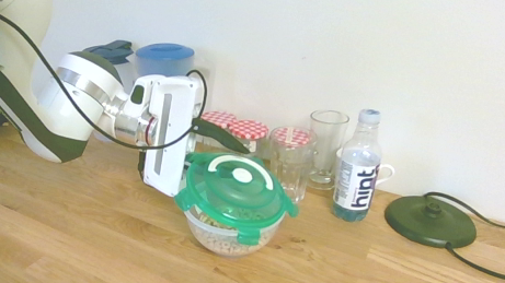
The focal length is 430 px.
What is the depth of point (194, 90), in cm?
65.4
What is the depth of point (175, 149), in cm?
70.1
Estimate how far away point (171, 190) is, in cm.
73.1
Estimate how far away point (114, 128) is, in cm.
71.6
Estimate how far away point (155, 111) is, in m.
0.69
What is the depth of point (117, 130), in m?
0.71
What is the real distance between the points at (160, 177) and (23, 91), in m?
0.28
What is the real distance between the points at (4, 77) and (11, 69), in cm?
1.2
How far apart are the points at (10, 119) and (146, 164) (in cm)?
23.8
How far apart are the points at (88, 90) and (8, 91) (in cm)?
15.4
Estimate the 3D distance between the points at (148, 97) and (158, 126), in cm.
4.9
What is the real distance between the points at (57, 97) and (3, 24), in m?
0.19
